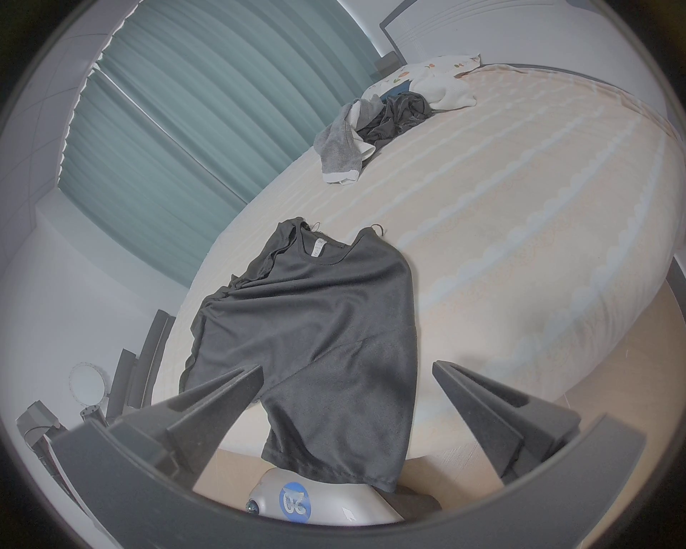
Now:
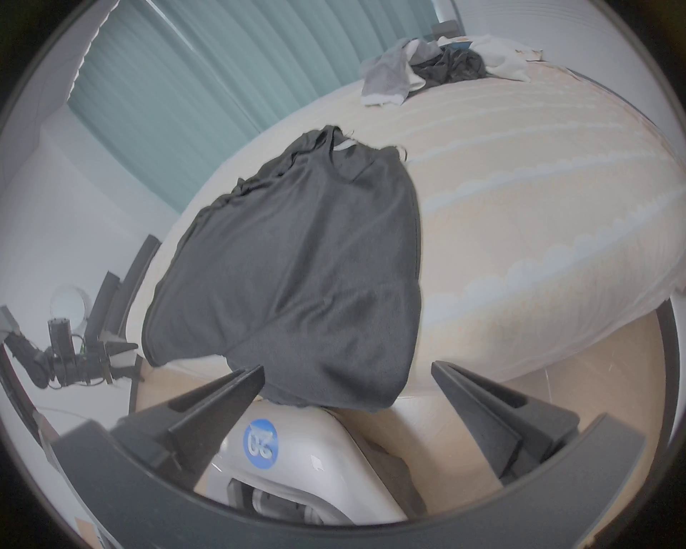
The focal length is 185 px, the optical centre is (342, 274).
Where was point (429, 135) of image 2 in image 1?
[380, 226]
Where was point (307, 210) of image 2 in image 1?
[290, 323]
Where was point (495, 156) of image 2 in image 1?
[439, 245]
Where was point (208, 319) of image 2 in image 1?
hidden
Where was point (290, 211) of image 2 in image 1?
[278, 321]
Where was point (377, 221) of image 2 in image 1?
[340, 345]
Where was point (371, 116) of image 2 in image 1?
[332, 198]
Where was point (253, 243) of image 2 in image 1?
[255, 351]
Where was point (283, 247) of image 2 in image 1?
[278, 359]
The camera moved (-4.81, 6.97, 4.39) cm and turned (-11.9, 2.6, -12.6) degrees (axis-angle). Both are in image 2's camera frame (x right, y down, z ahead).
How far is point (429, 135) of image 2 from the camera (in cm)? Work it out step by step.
In image 1: (380, 226)
Lens distortion: too large to triangulate
Estimated depth ~ 18.1 cm
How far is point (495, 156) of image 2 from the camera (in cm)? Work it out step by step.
In image 1: (439, 245)
Lens distortion: too large to triangulate
Estimated depth ~ 12.5 cm
